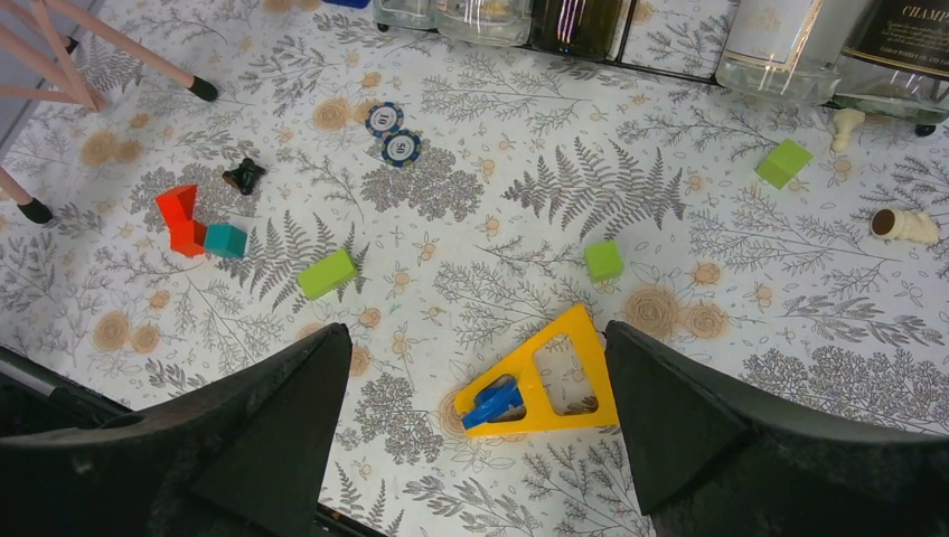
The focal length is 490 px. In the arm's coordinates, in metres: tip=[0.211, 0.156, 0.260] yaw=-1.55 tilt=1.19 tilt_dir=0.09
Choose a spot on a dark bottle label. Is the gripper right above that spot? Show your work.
Dark bottle label: at (904, 25)
Where the gripper would land: (534, 390)
Offset right in the picture ≈ 0.267 m
Offset up in the picture ≈ 0.233 m
Picture right, in the arm's axes = (cos(yaw), sin(yaw)) = (cos(-1.55), sin(-1.55)) = (0.021, -1.000)
Picture up, in the arm's axes = (-sin(yaw), cos(yaw)) = (1.000, 0.021)
Move = offset right × picture right + offset up × picture up = 0.267 × (0.021, -1.000) + 0.233 × (1.000, 0.021) = (0.239, -0.262) m
New position = tip + move = (0.211, 0.156) + (0.239, -0.262) = (0.450, -0.106) m
Length of the move = √(0.239² + (-0.262)²) = 0.355 m
Lined up (within 0.02 m)? 0.355 ≥ 0.02, so no
